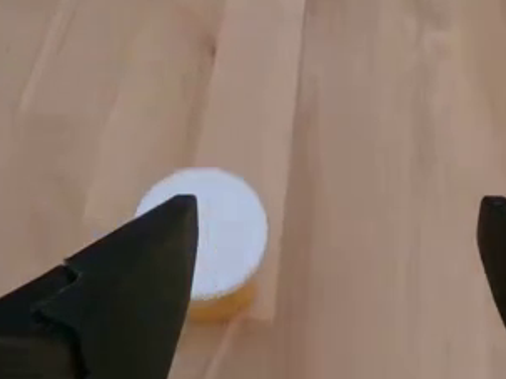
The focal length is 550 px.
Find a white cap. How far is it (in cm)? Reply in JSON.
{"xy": [232, 217], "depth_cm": 18.4}
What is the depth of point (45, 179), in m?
0.253
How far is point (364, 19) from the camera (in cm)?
31.9
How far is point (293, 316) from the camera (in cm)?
23.1
